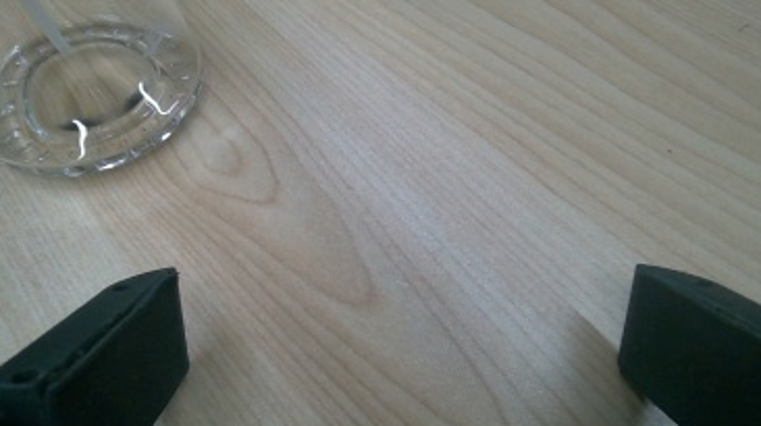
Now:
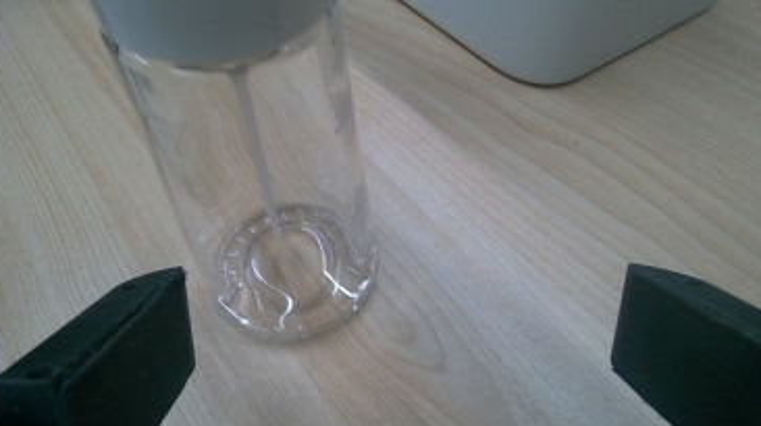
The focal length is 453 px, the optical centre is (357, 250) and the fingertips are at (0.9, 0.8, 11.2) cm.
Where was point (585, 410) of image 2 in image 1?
[455, 240]
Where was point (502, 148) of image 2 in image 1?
out of view
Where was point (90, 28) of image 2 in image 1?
out of view
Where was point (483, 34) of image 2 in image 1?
out of view
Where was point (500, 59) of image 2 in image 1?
out of view
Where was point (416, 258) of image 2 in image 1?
[257, 79]
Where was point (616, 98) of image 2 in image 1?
out of view
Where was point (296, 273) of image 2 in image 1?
[91, 95]
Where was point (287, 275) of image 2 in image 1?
[80, 98]
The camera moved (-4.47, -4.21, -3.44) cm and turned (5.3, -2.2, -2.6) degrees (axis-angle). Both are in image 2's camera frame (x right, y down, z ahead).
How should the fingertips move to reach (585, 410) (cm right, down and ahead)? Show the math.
Same point in image 1: (455, 240)
Lens distortion: small
With the camera's turn undone = (455, 240) rotated by (-5.3, 2.2, 2.6) degrees = (473, 287)
Parallax in y = 287 - 410 = -123 px
Pixels from centre = 287 - 250 = 37 px
Depth = (focal length * move down - pixels from centre * move ahead) / parallax = (453 * (-4.21) - 37 * (-3.44)) / (-123) = (-1907.13 - (-127.28)) / (-123) = -1779.85 / (-123) = 14.5 cm
Right of the camera = (x - centre x) * depth / focal length = (585 - 357) * 14.5 / 453 = 7.3 cm
Down from the camera = (y - centre y) * depth / focal length = (410 - 250) * 14.5 / 453 = 5.1 cm
Offset = (right, down, depth) - fingertips = (7.3, 5.1, 14.5) - (0.9, 0.8, 11.2) = (6.4, 4.3, 3.3) cm
Between the fingers? no
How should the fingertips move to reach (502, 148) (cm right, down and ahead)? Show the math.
Same point in image 1: out of view, so can't triangulate
Depth by eye ~ 20.3 cm
Right of the camera = (x - centre x) * depth / focal length = (502 - 357) * 20.3 / 453 = 6.5 cm
Down from the camera = (y - centre y) * depth / focal length = (148 - 250) * 20.3 / 453 = -4.6 cm
Offset = (right, down, depth) - fingertips = (6.5, -4.6, 20.3) - (0.9, 0.8, 11.2) = (5.6, -5.4, 9.1) cm
Between the fingers? no
